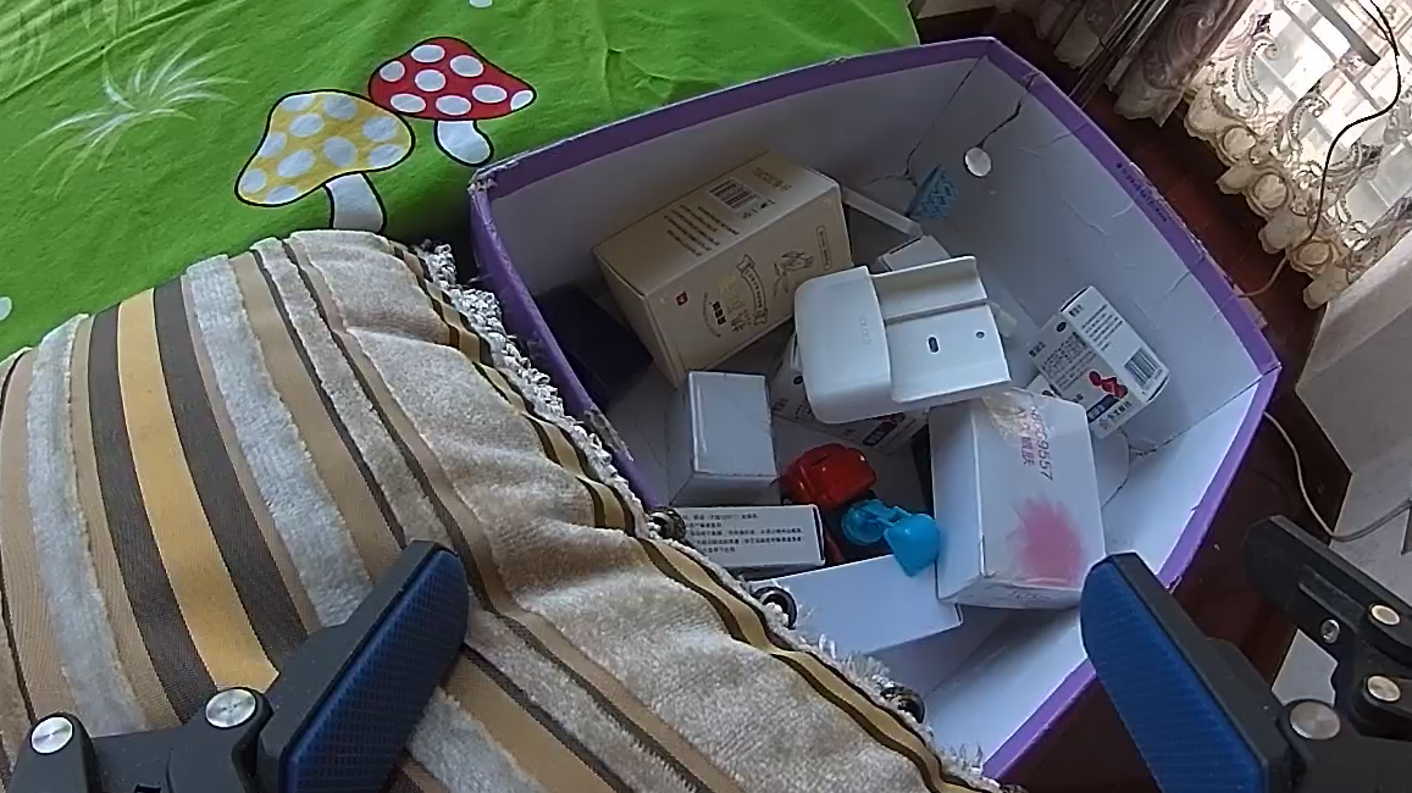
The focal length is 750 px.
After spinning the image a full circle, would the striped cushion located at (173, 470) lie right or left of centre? left
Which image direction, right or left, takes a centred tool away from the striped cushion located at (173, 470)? right
